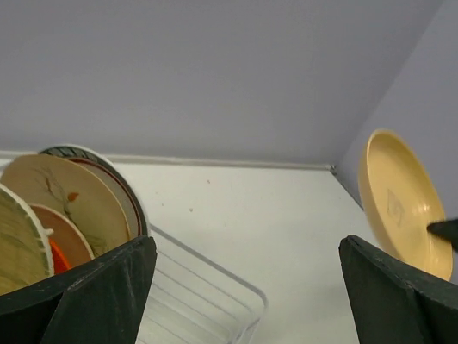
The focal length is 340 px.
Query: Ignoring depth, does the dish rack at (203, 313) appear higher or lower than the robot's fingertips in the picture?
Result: The dish rack at (203, 313) is lower in the picture.
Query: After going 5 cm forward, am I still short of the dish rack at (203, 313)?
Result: Yes.
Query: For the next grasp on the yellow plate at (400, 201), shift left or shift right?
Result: I'm going with right.
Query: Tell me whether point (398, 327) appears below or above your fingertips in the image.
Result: Point (398, 327) appears below the fingertips in the image.
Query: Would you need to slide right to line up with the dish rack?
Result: No.
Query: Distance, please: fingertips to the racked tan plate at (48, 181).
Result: Looks like 35.8 cm.
